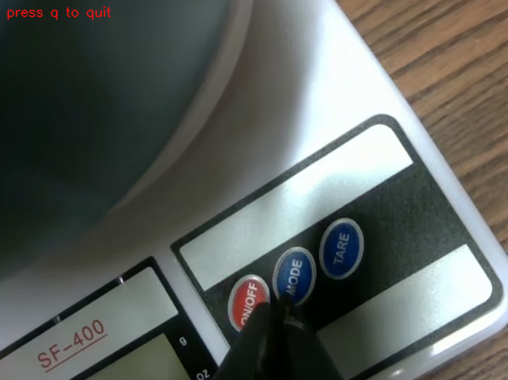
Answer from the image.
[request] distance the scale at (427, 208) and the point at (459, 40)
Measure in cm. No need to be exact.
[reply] 6cm.
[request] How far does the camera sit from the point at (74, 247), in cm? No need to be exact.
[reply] 12cm.
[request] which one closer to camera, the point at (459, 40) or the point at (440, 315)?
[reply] The point at (440, 315).
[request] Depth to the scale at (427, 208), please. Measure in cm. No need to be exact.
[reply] 10cm.
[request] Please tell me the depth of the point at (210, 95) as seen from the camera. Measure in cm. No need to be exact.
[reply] 10cm.
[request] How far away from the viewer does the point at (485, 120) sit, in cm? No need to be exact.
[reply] 11cm.
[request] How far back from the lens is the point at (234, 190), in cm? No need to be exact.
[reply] 11cm.
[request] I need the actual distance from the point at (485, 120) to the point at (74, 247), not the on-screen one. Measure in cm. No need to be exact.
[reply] 13cm.
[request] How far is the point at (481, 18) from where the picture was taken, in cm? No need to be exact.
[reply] 11cm.
